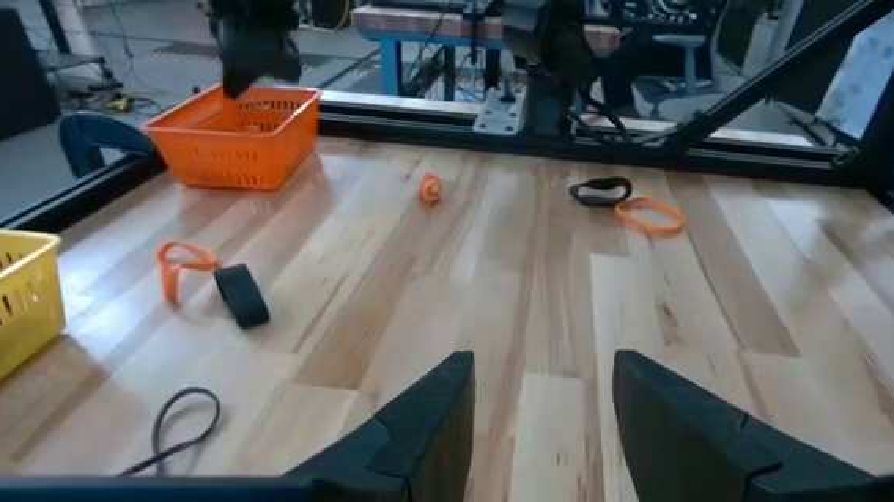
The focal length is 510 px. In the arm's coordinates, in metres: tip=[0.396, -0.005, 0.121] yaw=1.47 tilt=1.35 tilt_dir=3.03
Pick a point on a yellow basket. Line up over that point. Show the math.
Yellow basket: at (30, 299)
Going straight down, the gripper lands: below the image
Gap right in the image ≈ -0.257 m
Gap up in the image ≈ 0.140 m
Image right, in the arm's axes = (cos(yaw), sin(yaw)) = (cos(1.47), sin(1.47)) = (0.101, 0.995)
Image up, in the arm's axes = (-sin(yaw), cos(yaw)) = (-0.995, 0.101)
Move = gap right × image right + gap up × image up = -0.257 × (0.101, 0.995) + 0.140 × (-0.995, 0.101) = (-0.165, -0.242) m
New position = tip + move = (0.396, -0.005) + (-0.165, -0.242) = (0.231, -0.247) m
Length of the move = √((-0.165)² + (-0.242)²) = 0.293 m
Lined up before the move (within 0.02 m)? 0.293 ≥ 0.02, so no
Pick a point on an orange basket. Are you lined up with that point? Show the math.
Orange basket: at (236, 143)
Going straight down, the gripper lands: below the image
Gap right in the image ≈ -0.234 m
Gap up in the image ≈ 0.344 m
Image right, in the arm's axes = (cos(yaw), sin(yaw)) = (cos(1.47), sin(1.47)) = (0.101, 0.995)
Image up, in the arm's axes = (-sin(yaw), cos(yaw)) = (-0.995, 0.101)
Move = gap right × image right + gap up × image up = -0.234 × (0.101, 0.995) + 0.344 × (-0.995, 0.101) = (-0.366, -0.198) m
New position = tip + move = (0.396, -0.005) + (-0.366, -0.198) = (0.030, -0.203) m
Length of the move = √((-0.366)² + (-0.198)²) = 0.416 m
Lined up (within 0.02 m)? 0.416 ≥ 0.02, so no
